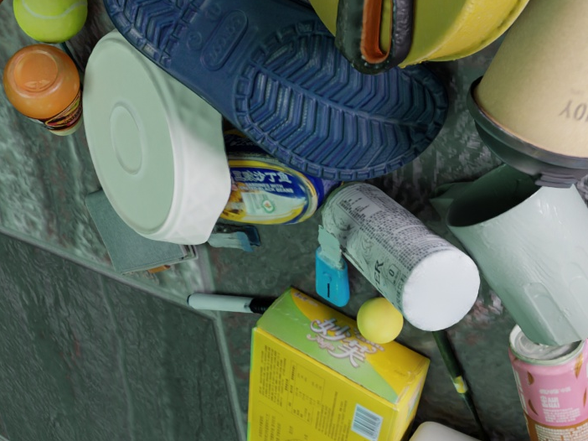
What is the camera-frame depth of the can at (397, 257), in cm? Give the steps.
Edges: (318, 235), (480, 281)
Physical span parallel to the image plane ≈ 12.3 cm
Span in the image = sqrt((480 - 318)^2 + (281 - 235)^2) = 168 px
Focal length ≈ 770 px
Depth = focal length * physical span / span in the image = 770 * 12.3 / 168 = 56.4 cm
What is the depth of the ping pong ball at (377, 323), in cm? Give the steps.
Edges: (356, 320), (403, 320)
Physical span parallel to the image plane ≈ 4.2 cm
Span in the image = 403 - 356 = 47 px
Depth = focal length * physical span / span in the image = 770 * 4.2 / 47 = 68.8 cm
